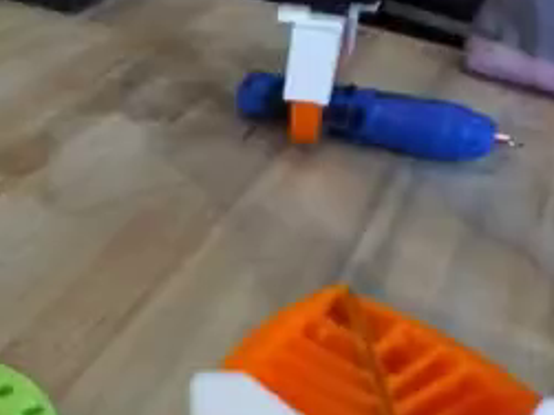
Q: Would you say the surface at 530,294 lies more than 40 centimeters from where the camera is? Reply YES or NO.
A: YES.
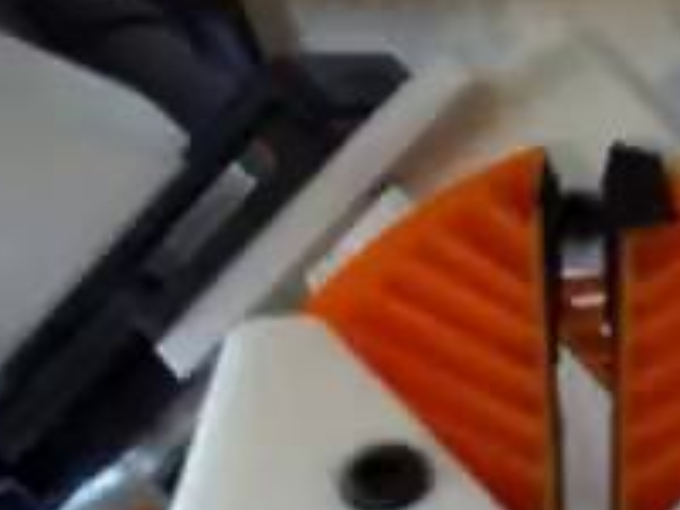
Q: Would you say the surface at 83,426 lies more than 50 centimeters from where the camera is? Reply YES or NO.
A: NO.
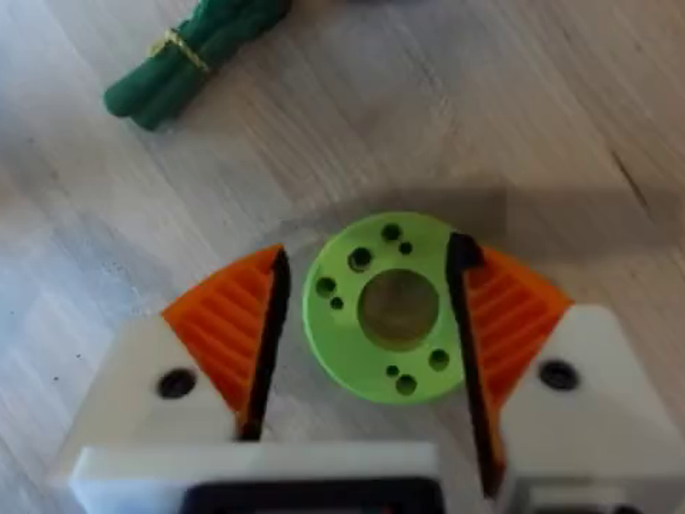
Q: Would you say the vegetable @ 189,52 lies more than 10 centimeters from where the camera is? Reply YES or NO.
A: YES.
